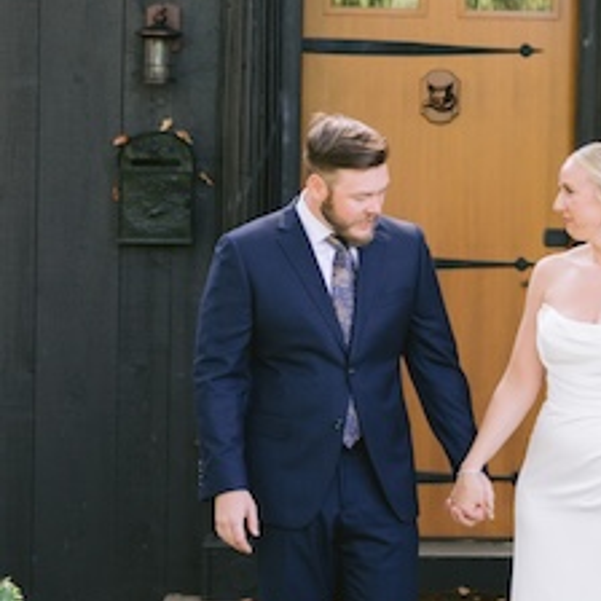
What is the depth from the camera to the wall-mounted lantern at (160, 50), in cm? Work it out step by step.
Opposite edges: (160, 3), (160, 87)
Real size parallel to the image plane ≈ 32.2 cm
Size in pixels = 87 - 3 = 84 px
Focal length ≈ 2400 px
Depth = focal length * real size / size in pixels = 2400 * 32.2 / 84 = 920.0 cm
